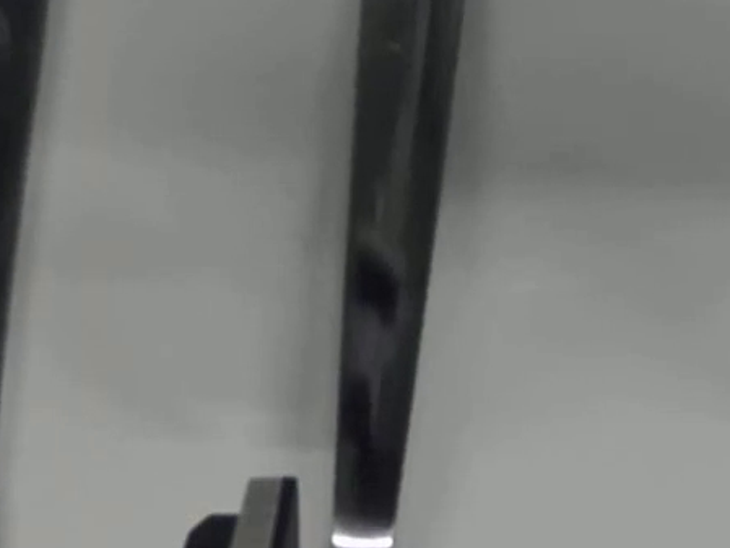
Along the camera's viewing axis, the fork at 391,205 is 16.8 cm out.
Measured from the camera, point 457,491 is 17.4 cm away.
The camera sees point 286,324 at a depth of 17.2 cm.
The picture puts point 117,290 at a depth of 17.1 cm.
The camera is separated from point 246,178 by 17.0 cm.
